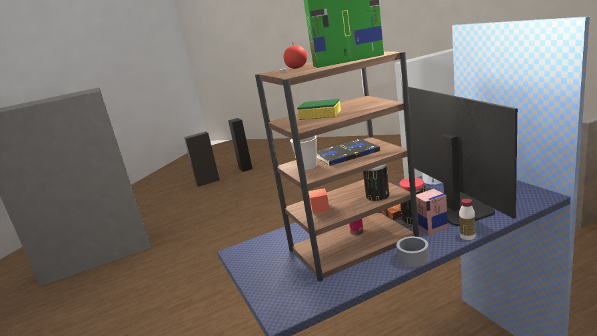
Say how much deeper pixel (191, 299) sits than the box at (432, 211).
~1.22m

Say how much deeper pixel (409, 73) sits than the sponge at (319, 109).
~1.46m

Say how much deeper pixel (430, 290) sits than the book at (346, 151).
~1.00m

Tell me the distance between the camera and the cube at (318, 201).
~1.30m

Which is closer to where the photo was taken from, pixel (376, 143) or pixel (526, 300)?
pixel (376, 143)

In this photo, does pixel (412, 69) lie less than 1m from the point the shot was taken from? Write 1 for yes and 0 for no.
0

